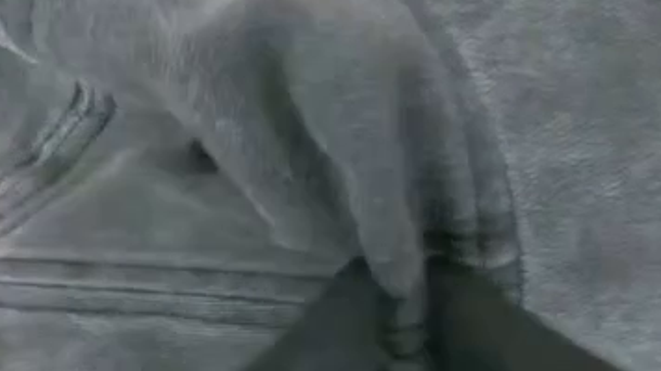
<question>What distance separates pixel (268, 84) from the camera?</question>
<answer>About 95 mm.</answer>
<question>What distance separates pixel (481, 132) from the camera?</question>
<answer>About 99 mm.</answer>
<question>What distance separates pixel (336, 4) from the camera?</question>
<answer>About 93 mm.</answer>
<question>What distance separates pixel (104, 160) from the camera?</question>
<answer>About 113 mm.</answer>
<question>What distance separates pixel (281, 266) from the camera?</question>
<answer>About 105 mm.</answer>
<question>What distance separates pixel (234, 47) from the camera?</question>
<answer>About 93 mm.</answer>
